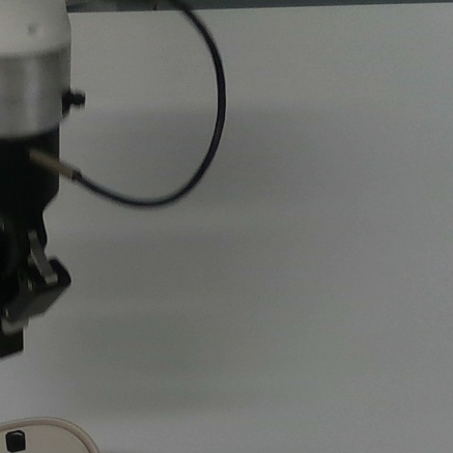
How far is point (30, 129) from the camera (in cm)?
55.3
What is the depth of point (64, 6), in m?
0.53
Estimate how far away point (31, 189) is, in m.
0.57
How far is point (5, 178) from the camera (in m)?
0.56
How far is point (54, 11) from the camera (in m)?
0.52
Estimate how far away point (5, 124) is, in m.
0.53
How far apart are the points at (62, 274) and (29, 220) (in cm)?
4.0
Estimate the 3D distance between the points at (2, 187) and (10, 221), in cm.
2.8
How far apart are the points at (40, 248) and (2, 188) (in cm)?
4.8
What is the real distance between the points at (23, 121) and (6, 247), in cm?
9.0
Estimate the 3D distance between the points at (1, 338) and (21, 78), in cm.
19.9
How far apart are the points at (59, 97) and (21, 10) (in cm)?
5.9
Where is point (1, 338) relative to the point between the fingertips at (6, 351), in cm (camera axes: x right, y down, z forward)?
-0.1, -1.0, -1.8
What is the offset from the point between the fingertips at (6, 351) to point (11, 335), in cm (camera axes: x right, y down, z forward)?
0.7, -1.2, -2.3
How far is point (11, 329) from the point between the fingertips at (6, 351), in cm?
3.1
